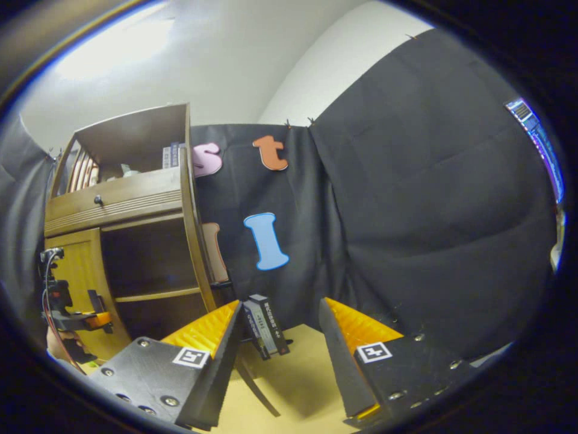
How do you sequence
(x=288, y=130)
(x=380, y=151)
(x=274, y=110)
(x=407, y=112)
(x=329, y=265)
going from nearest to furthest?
(x=407, y=112) < (x=380, y=151) < (x=329, y=265) < (x=288, y=130) < (x=274, y=110)

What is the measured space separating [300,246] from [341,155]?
64.3cm

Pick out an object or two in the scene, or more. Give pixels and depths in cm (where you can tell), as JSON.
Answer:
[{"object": "small dark box", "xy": [265, 325], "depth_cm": 53.3}, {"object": "light worktop", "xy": [295, 386]}]

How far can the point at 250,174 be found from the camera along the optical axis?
1.057 m

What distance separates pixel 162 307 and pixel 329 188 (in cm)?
113.9

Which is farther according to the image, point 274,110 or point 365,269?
point 274,110

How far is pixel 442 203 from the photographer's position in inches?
22.07

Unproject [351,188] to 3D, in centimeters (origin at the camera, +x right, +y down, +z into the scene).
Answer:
(34.4, -17.3, 100.3)

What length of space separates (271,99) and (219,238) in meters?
2.414

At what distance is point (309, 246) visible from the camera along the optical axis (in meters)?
0.988

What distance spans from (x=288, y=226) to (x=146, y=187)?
725 millimetres

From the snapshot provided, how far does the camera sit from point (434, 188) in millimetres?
586

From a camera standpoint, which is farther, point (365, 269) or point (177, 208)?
point (365, 269)

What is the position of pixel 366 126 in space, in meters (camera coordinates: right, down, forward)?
(0.414, -0.537, 0.851)

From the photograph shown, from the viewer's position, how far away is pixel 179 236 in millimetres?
736

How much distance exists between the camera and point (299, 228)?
3.344 feet

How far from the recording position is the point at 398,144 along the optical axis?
708 mm

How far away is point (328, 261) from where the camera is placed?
993mm
